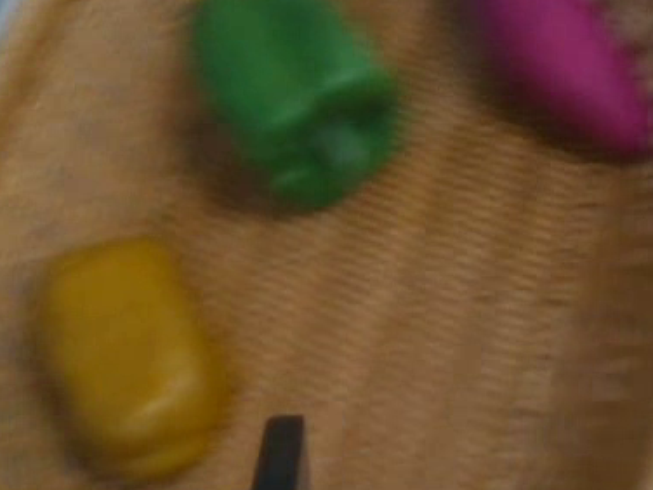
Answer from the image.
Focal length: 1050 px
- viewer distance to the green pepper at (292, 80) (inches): 14.4
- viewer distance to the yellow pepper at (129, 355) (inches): 14.0
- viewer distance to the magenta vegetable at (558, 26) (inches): 15.2
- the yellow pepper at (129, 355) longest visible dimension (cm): 8.7
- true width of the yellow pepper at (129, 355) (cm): 5.7
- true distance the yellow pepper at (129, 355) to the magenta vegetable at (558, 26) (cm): 19.4
